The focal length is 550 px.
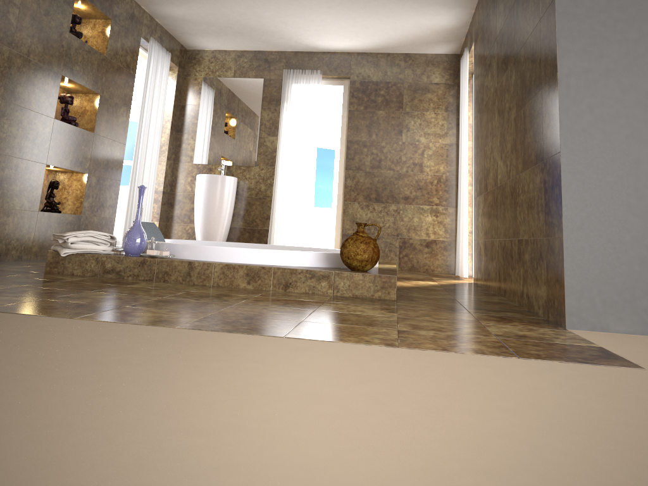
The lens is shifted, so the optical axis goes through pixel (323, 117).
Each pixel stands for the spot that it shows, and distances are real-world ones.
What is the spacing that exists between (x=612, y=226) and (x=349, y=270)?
4.64 feet

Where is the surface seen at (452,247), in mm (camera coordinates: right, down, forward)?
(1392, 1418, 5942)

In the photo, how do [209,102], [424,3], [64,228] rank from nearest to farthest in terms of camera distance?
1. [64,228]
2. [424,3]
3. [209,102]

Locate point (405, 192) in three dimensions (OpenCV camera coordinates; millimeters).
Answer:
(919, 847, 6136)

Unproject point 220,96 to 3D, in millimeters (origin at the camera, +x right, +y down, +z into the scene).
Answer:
(-1260, -252, 6658)

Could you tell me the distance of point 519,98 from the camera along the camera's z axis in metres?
3.14

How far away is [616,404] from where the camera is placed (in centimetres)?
111

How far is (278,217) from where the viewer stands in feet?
20.4

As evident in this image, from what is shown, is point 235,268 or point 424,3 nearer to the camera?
point 235,268

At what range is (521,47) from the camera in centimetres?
315

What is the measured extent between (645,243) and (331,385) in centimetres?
168

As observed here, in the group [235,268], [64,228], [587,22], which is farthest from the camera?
[64,228]

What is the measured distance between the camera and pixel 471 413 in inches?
39.0

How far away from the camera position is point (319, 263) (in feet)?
10.7

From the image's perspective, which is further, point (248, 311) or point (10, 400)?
point (248, 311)

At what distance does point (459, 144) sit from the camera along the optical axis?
5.68 metres

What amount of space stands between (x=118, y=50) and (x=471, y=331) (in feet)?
14.1

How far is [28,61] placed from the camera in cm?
393

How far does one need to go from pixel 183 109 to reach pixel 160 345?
18.0 feet

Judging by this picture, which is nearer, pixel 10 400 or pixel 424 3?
pixel 10 400

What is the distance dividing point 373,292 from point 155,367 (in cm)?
186

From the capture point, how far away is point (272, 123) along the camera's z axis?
651 centimetres

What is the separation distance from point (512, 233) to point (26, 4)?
362cm
